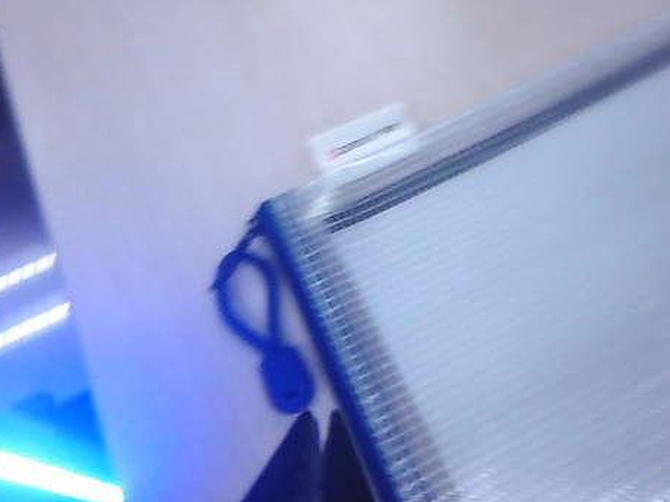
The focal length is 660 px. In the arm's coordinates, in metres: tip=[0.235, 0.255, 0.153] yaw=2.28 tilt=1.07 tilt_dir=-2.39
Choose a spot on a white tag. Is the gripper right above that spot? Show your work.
White tag: at (385, 129)
Where the gripper would land: (390, 483)
Error right in the image ≈ -0.005 m
Error up in the image ≈ 0.126 m
Image right, in the arm's axes = (cos(yaw), sin(yaw)) = (cos(2.28), sin(2.28)) = (-0.651, 0.759)
Image up, in the arm's axes = (-sin(yaw), cos(yaw)) = (-0.759, -0.651)
Move = error right × image right + error up × image up = -0.005 × (-0.651, 0.759) + 0.126 × (-0.759, -0.651) = (-0.092, -0.086) m
Goal = tip + move = (0.235, 0.255) + (-0.092, -0.086) = (0.143, 0.169) m
Length of the move = √((-0.092)² + (-0.086)²) = 0.126 m
Lined up (within 0.02 m)? 0.126 ≥ 0.02, so no
